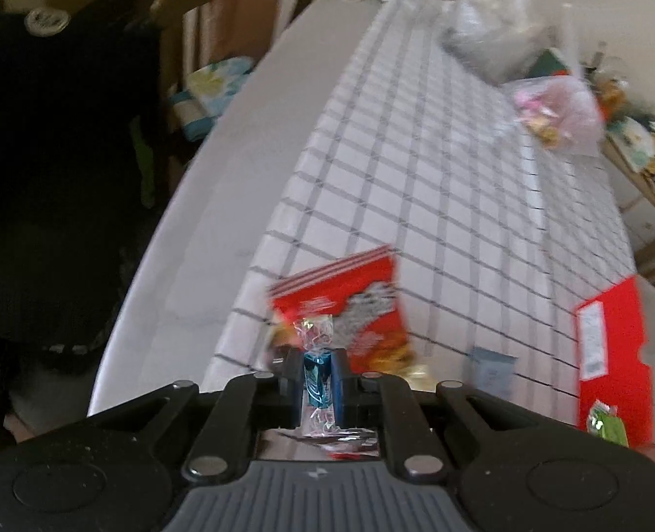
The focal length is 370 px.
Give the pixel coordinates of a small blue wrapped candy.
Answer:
(315,380)

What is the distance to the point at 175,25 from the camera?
0.502 metres

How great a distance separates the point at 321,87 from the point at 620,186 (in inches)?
38.47

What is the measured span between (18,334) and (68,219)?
168 mm

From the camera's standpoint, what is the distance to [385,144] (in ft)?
1.384

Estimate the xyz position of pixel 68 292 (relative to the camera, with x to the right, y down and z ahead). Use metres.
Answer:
(-0.329, 0.033, 0.383)

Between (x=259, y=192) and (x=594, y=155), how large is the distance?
693mm

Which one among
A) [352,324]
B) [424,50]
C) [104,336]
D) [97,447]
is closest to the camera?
[97,447]

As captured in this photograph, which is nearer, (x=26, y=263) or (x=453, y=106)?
(x=26, y=263)

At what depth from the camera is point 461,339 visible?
0.330 metres

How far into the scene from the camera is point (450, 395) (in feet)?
0.287

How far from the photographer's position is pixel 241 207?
0.314m

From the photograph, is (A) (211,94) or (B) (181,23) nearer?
(B) (181,23)

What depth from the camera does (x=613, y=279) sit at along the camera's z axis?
50.3cm

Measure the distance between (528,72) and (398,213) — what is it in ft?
1.808

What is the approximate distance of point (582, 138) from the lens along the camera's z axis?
571 mm

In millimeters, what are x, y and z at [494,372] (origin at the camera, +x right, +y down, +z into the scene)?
(152, 96, 299)

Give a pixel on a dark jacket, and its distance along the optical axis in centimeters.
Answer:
(49,138), 38.1 centimeters

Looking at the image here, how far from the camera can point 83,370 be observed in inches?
17.02
